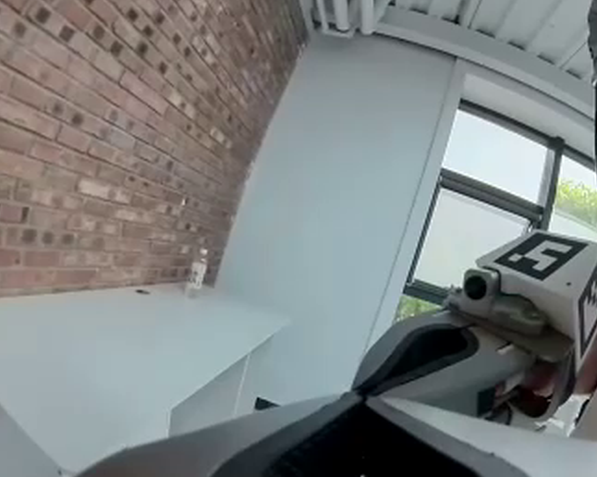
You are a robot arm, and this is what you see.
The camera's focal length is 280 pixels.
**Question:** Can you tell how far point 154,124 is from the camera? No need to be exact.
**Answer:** Approx. 1.1 m

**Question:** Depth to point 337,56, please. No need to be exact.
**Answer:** Approx. 1.9 m

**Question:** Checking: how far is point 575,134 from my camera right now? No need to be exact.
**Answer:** Approx. 1.5 m

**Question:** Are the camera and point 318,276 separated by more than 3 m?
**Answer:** No

